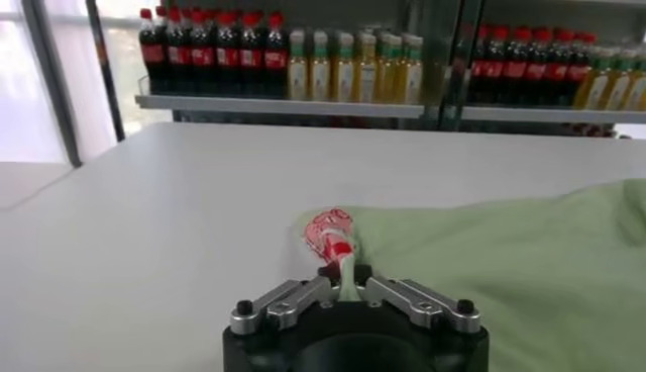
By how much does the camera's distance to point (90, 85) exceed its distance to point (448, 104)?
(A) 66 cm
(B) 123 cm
(A) 66 cm
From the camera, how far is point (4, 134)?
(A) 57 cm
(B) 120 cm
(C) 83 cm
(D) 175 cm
(D) 175 cm
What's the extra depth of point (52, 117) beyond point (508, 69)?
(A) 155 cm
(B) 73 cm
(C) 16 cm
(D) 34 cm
(B) 73 cm
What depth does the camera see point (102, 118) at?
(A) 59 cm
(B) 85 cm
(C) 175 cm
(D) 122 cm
(C) 175 cm
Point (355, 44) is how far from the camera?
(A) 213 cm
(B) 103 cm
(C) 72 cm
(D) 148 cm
(B) 103 cm
